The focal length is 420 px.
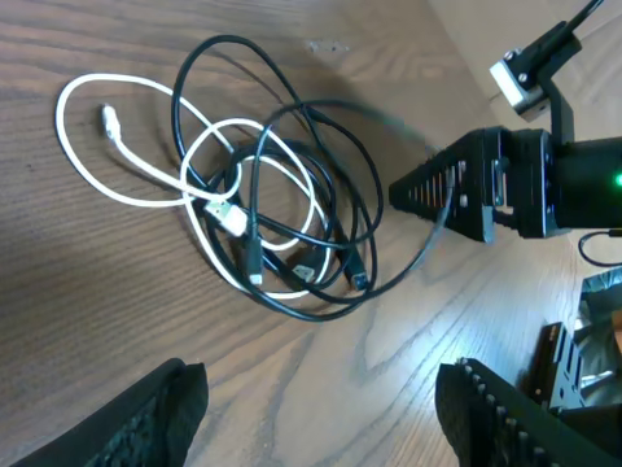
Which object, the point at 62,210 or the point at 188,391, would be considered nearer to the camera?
the point at 188,391

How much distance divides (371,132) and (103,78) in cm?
26.7

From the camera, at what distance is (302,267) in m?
0.282

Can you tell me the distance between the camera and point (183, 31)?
0.309 m

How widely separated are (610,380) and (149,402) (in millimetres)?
1731

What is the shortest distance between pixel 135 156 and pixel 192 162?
4.2 cm

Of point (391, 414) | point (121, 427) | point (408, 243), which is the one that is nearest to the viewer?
point (121, 427)

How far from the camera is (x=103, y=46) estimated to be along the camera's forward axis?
0.836ft

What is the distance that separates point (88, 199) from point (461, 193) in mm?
209

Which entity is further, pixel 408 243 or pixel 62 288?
pixel 408 243

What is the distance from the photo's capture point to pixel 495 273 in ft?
1.675

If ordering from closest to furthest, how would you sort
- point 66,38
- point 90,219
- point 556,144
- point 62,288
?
point 62,288, point 90,219, point 66,38, point 556,144

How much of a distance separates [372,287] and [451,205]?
0.312 feet

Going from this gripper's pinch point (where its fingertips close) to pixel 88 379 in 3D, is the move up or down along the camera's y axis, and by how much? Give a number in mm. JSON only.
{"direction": "down", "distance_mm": 28}

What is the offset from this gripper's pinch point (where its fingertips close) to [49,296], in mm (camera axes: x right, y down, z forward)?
(-114, -7, 87)

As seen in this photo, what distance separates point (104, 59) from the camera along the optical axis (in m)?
0.252

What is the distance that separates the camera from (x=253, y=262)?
9.70 inches

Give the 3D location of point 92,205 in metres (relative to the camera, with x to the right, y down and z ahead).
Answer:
(-0.108, -0.014, 0.211)

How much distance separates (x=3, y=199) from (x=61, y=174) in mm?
28

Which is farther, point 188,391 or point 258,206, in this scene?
point 258,206

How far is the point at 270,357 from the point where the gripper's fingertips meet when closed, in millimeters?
156

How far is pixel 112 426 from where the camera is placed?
67 mm

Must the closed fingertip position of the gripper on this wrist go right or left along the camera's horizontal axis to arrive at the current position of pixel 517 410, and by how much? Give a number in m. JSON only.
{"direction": "right", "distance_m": 0.033}

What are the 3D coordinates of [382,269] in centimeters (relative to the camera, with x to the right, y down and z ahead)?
(6.1, 3.0, 35.5)

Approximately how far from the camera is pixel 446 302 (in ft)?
1.322

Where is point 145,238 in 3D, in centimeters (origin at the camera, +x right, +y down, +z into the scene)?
(-8.6, 0.2, 22.3)

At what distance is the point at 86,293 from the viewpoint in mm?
193
